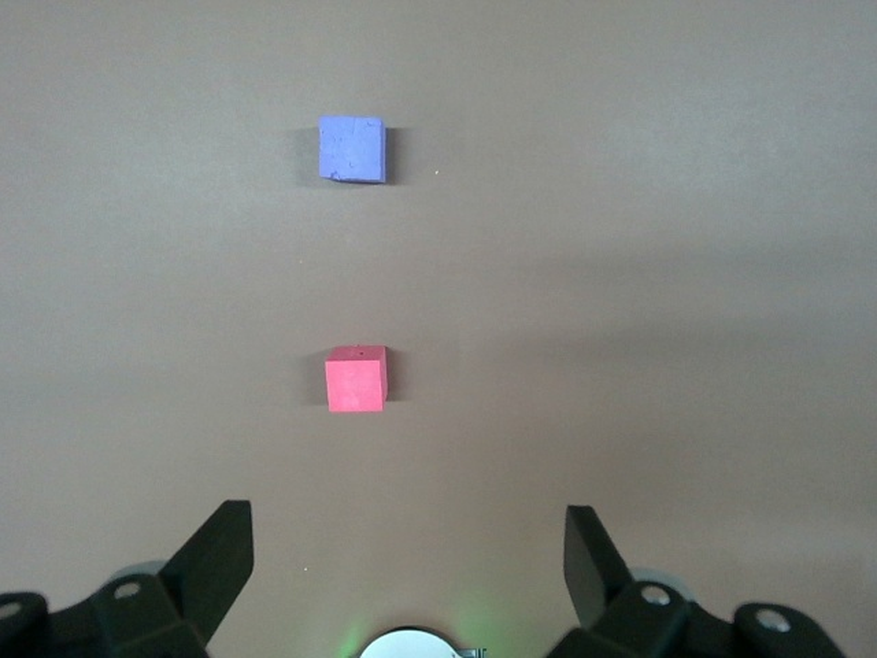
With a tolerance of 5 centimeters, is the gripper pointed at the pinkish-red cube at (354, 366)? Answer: No
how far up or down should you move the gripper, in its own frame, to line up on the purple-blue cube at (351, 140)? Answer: 22.2 centimeters up
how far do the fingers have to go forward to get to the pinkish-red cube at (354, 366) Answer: 41.4 centimeters
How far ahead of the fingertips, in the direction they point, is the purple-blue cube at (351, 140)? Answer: 38.0 centimeters
